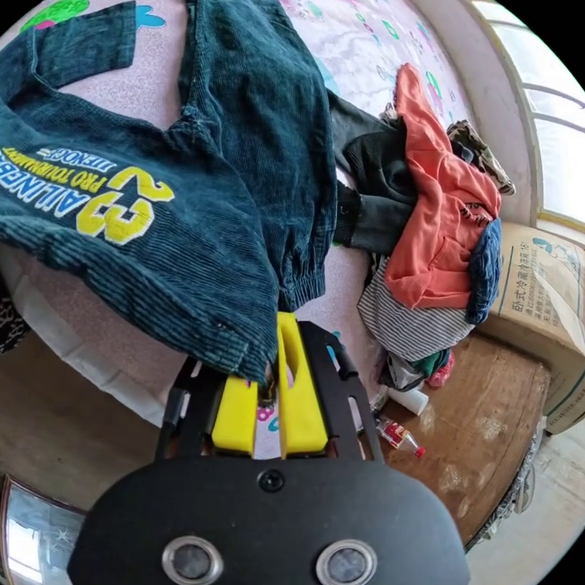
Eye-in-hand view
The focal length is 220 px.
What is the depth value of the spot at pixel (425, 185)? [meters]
It's about 0.457 meters away.
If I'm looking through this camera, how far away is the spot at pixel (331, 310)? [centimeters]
About 51.9 centimeters from the camera.
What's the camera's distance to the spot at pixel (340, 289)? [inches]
Depth: 20.5 inches.
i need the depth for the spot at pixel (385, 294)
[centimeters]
53.5 centimeters, roughly.
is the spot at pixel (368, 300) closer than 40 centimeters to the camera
No.
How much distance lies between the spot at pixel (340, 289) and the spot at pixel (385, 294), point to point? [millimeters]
125 millimeters
